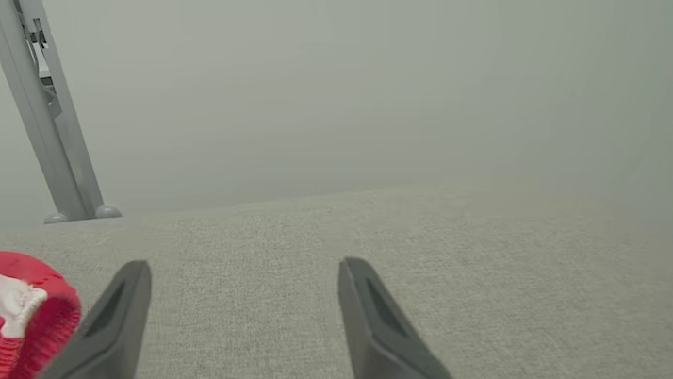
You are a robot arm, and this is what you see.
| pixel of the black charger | not in view |
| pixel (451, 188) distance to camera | 39.5 centimeters |
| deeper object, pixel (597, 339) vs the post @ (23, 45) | the post @ (23, 45) |
